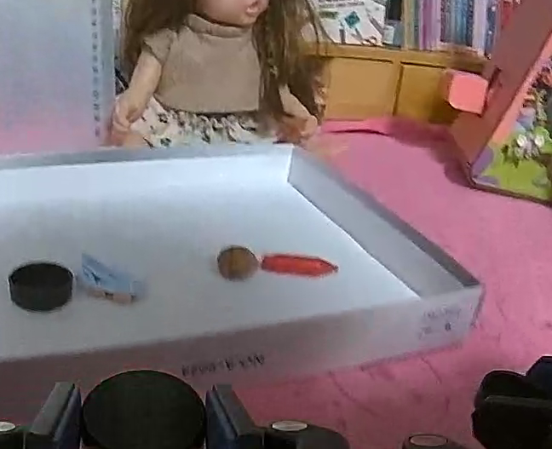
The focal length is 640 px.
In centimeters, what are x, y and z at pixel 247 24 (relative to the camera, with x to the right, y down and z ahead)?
(-2.0, -17.1, 52.7)

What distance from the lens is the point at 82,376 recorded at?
0.235 metres

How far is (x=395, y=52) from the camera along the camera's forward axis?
697 millimetres

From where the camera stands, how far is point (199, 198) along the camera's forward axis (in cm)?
45.5

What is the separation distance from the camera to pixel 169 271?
0.360 m

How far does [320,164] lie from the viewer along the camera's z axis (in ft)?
1.555

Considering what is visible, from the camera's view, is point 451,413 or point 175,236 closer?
point 451,413

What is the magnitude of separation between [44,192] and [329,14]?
381mm

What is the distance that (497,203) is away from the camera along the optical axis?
0.561 meters

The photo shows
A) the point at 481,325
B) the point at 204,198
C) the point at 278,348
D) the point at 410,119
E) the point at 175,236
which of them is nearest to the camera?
the point at 278,348

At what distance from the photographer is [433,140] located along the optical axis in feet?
2.324

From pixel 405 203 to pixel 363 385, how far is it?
0.256m

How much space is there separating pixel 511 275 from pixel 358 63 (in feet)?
1.095

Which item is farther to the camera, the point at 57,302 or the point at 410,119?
the point at 410,119

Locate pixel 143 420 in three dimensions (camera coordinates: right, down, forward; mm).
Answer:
(-27, 41, 125)

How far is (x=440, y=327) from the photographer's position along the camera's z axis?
1.064ft

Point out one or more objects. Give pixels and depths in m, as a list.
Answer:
- doll (219, 50): 0.535 m
- open white box (398, 344): 0.313 m
- brown nut (236, 263): 0.359 m
- black round cap (144, 429): 0.123 m
- small orange carrot (300, 265): 0.377 m
- blue clip (108, 278): 0.325 m

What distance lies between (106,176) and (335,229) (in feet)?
0.543
